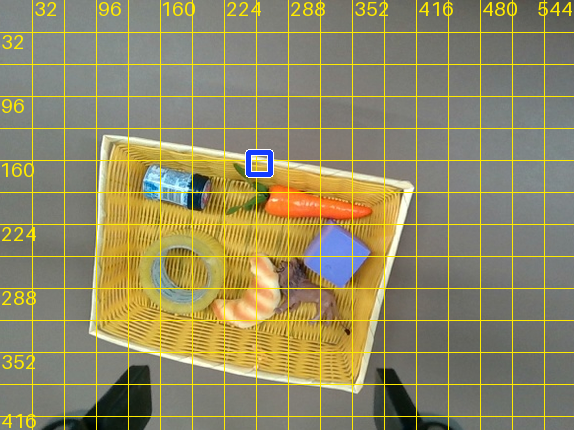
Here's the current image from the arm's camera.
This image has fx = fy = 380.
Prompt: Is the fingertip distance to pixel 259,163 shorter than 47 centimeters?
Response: yes

